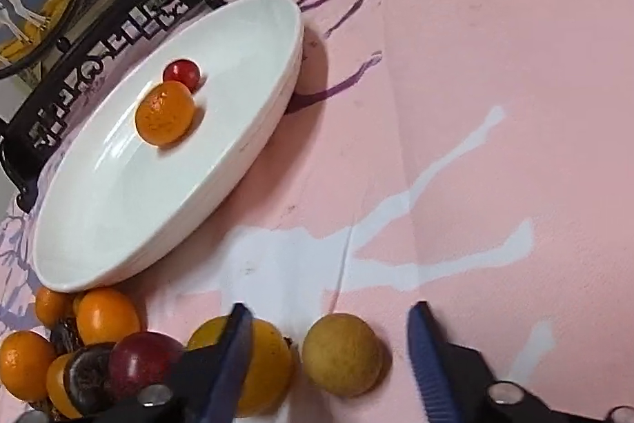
So in this shot, is the small yellow fruit at column 342, row 352 right or left of the pink patterned cloth at column 579, row 118? -> left
In image coordinates, must the pink patterned cloth at column 579, row 118 move up or down to reach the small yellow fruit at column 342, row 352? -> down
Would the small yellow fruit at column 342, row 352 be too wide to fit between fingers spread 1.3 cm apart? Write 1 for yes and 0 for no. -> 1
